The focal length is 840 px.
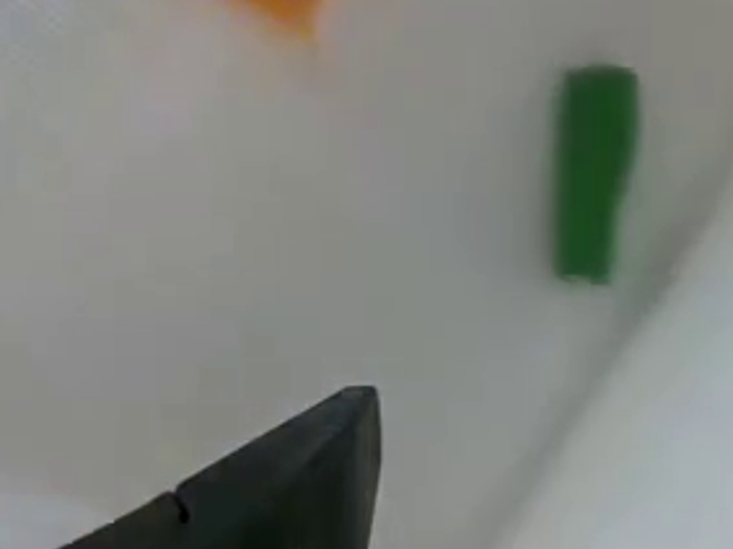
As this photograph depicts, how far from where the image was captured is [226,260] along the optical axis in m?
0.404

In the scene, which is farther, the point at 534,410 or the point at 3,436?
the point at 534,410

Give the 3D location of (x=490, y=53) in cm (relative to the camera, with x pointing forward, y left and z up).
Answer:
(41.1, -6.1, 10.9)

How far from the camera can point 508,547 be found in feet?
1.228

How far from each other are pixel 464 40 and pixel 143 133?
15.6cm

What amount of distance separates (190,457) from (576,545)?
176 mm

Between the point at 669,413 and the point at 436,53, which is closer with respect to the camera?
the point at 669,413

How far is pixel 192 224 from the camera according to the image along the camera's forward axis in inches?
16.01

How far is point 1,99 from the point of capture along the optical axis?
346 mm

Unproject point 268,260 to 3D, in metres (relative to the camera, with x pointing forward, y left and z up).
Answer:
(0.404, 0.043, 0.006)

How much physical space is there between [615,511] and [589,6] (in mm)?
254

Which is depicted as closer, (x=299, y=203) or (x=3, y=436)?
(x=3, y=436)

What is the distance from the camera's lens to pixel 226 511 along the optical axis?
0.246 feet

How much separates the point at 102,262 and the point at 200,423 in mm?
85

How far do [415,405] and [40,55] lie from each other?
0.209 m

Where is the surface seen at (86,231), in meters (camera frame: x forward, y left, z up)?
(0.407, 0.122, 0.019)

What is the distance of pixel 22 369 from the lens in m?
0.381

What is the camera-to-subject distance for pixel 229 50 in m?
0.415

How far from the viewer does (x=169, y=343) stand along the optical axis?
400 mm

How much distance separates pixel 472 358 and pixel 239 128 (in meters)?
0.153

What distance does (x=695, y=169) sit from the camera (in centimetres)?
40.0
